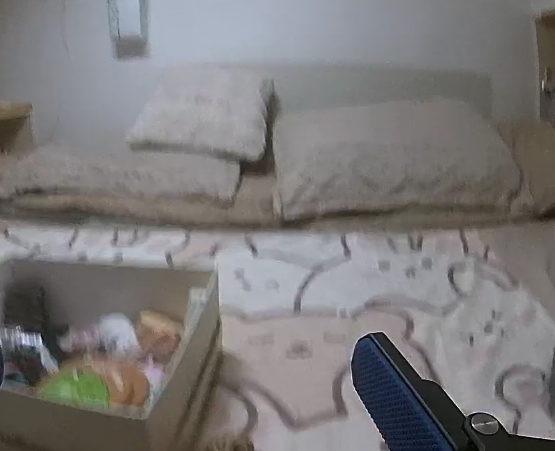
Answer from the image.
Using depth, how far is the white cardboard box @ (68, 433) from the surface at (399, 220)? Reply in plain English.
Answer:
As the crow flies, the white cardboard box @ (68, 433) to the surface at (399, 220) is 854 millimeters.
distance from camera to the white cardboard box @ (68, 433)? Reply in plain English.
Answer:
Measured from the camera, the white cardboard box @ (68, 433) is 246 millimeters away.
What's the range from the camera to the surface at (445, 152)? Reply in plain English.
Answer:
The distance between the lens and the surface at (445, 152) is 1004 millimeters.
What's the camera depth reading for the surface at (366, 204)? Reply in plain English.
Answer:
From the viewpoint of this photo, the surface at (366, 204) is 970 millimeters away.
